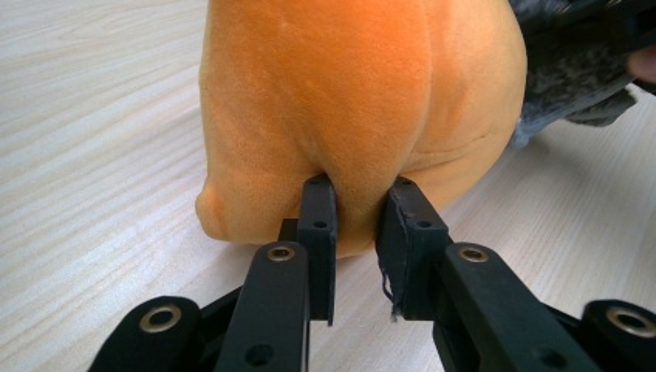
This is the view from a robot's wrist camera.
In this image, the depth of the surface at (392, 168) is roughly 3.6 inches.
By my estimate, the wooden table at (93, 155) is 6.4 inches from the camera.
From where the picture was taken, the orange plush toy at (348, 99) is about 3.6 inches away.
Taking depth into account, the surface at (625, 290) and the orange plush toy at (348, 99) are 7.1 inches apart.
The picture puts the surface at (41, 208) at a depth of 5.6 inches.
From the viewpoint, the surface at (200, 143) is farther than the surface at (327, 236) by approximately 4.1 inches.
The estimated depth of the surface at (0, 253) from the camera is 5.1 inches.
